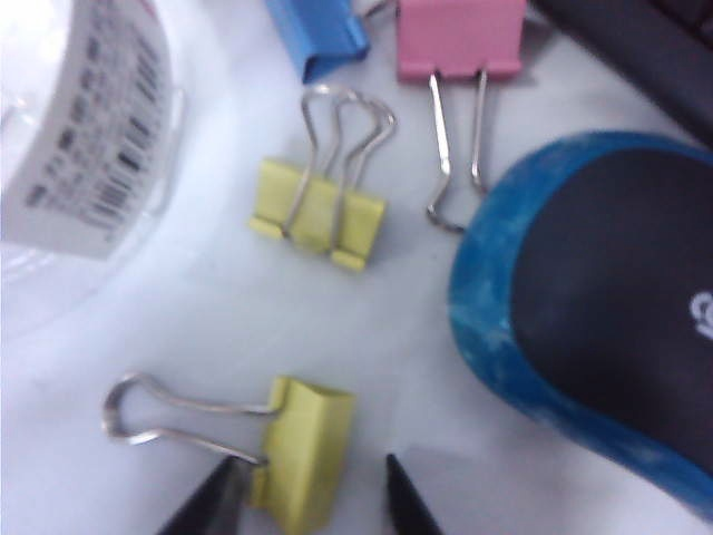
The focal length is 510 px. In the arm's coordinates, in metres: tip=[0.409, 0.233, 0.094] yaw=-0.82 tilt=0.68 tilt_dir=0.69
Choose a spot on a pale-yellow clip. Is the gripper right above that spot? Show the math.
Pale-yellow clip: pixel (302, 451)
Going straight down, the gripper lands at: (315, 463)
Error right in the image ≈ -0.003 m
Error up in the image ≈ 0.001 m
Image right, in the arm's axes = (cos(yaw), sin(yaw)) = (cos(-0.82), sin(-0.82)) = (0.682, -0.731)
Image up, in the arm's axes = (-sin(yaw), cos(yaw)) = (0.731, 0.682)
Move = error right · image right + error up · image up = -0.003 · (0.682, -0.731) + 0.001 · (0.731, 0.682) = (-0.001, 0.003) m
New position = tip + move = (0.409, 0.233) + (-0.001, 0.003) = (0.408, 0.236) m
Distance to move = √((-0.001)² + 0.003²) = 0.003 m
Lined up (within 0.02 m)? 0.003 < 0.02, so yes
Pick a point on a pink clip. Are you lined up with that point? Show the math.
Pink clip: pixel (459, 38)
Going straight down, the gripper lands at: (315, 463)
Error right in the image ≈ 0.026 m
Error up in the image ≈ 0.084 m
Image right, in the arm's axes = (cos(yaw), sin(yaw)) = (cos(-0.82), sin(-0.82)) = (0.682, -0.731)
Image up, in the arm's axes = (-sin(yaw), cos(yaw)) = (0.731, 0.682)
Move = error right · image right + error up · image up = 0.026 · (0.682, -0.731) + 0.084 · (0.731, 0.682) = (0.079, 0.038) m
New position = tip + move = (0.409, 0.233) + (0.079, 0.038) = (0.488, 0.271) m
Distance to move = √(0.079² + 0.038²) = 0.088 m
Lined up (within 0.02 m)? 0.088 ≥ 0.02, so no
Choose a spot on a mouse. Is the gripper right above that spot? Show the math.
Mouse: pixel (607, 302)
Going straight down, the gripper lands at: (315, 463)
Error right in the image ≈ 0.044 m
Error up in the image ≈ 0.029 m
Image right, in the arm's axes = (cos(yaw), sin(yaw)) = (cos(-0.82), sin(-0.82)) = (0.682, -0.731)
Image up, in the arm's axes = (-sin(yaw), cos(yaw)) = (0.731, 0.682)
Move = error right · image right + error up · image up = 0.044 · (0.682, -0.731) + 0.029 · (0.731, 0.682) = (0.051, -0.012) m
New position = tip + move = (0.409, 0.233) + (0.051, -0.012) = (0.460, 0.221) m
Distance to move = √(0.051² + (-0.012)²) = 0.052 m
Lined up (within 0.02 m)? 0.052 ≥ 0.02, so no
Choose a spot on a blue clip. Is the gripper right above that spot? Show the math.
Blue clip: pixel (324, 33)
Going straight down, the gripper lands at: (315, 463)
Error right in the image ≈ -0.001 m
Error up in the image ≈ 0.083 m
Image right, in the arm's axes = (cos(yaw), sin(yaw)) = (cos(-0.82), sin(-0.82)) = (0.682, -0.731)
Image up, in the arm's axes = (-sin(yaw), cos(yaw)) = (0.731, 0.682)
Move = error right · image right + error up · image up = -0.001 · (0.682, -0.731) + 0.083 · (0.731, 0.682) = (0.060, 0.057) m
New position = tip + move = (0.409, 0.233) + (0.060, 0.057) = (0.469, 0.290) m
Distance to move = √(0.060² + 0.057²) = 0.083 m
Lined up (within 0.02 m)? 0.083 ≥ 0.02, so no
